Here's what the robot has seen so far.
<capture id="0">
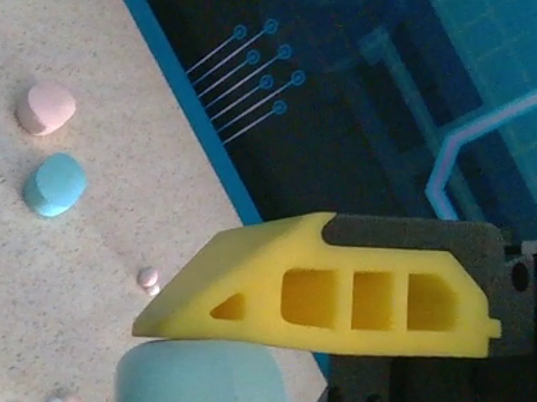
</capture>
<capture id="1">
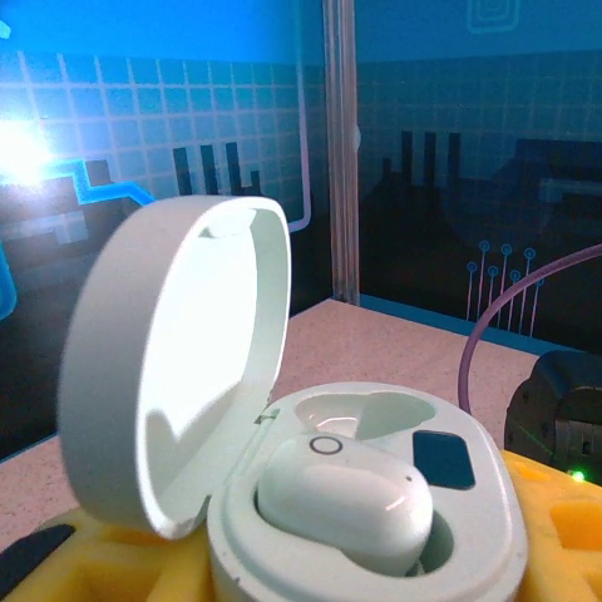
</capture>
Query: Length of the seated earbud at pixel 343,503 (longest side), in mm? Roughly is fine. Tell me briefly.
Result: I'd guess 21 mm.
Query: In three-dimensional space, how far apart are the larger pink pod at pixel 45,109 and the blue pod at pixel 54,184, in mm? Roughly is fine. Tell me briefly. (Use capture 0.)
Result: About 76 mm, straight-line.
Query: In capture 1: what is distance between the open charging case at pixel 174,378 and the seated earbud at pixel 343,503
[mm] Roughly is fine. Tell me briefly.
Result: About 29 mm, straight-line.
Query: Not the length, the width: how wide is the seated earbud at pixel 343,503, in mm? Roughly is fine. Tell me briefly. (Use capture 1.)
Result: Best guess: 13 mm.
